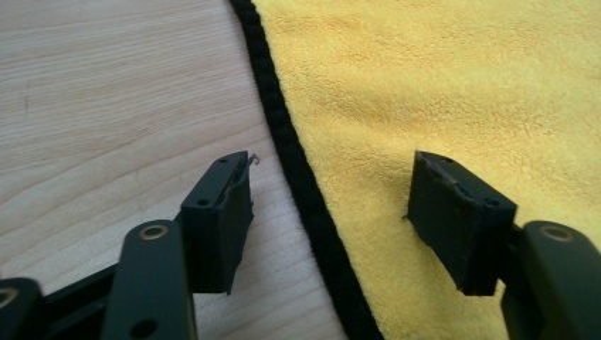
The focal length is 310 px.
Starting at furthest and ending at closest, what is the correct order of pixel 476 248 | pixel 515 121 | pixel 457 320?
pixel 515 121, pixel 457 320, pixel 476 248

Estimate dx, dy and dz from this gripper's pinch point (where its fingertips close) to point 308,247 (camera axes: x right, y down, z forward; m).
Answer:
(-0.007, 0.018, -0.010)

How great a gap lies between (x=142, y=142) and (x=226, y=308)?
73mm

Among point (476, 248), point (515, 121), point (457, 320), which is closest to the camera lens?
point (476, 248)

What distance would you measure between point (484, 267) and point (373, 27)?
124mm

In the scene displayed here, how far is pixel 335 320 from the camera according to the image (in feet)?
0.307

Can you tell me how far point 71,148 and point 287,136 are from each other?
8.6 centimetres

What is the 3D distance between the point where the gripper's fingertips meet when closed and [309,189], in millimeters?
6

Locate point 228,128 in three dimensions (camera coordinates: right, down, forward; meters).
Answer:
(-0.029, -0.017, 0.126)

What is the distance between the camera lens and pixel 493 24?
0.508ft

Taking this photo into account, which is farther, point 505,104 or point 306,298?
point 505,104

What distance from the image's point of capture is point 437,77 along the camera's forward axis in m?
0.138

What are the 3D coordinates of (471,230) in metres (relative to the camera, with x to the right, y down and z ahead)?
(0.038, 0.013, 0.068)

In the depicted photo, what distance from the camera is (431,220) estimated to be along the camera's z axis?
83mm

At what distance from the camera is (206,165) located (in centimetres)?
11.8

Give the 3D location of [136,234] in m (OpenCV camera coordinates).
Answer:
(-0.035, 0.014, 0.065)

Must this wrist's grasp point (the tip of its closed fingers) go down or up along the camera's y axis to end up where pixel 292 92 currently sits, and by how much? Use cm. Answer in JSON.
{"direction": "up", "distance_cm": 4.1}

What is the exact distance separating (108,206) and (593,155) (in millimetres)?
186

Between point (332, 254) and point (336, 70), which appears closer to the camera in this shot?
point (332, 254)

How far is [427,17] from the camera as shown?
15.7 cm

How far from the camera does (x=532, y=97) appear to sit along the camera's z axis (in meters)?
0.134

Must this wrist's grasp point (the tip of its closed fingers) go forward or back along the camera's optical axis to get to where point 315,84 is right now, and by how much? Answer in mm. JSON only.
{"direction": "forward", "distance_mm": 22}

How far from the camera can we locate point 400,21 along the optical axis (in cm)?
15.5

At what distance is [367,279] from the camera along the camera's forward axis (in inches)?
3.89

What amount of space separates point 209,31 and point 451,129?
0.122m

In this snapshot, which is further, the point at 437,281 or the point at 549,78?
the point at 549,78

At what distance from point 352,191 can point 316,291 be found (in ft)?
0.120
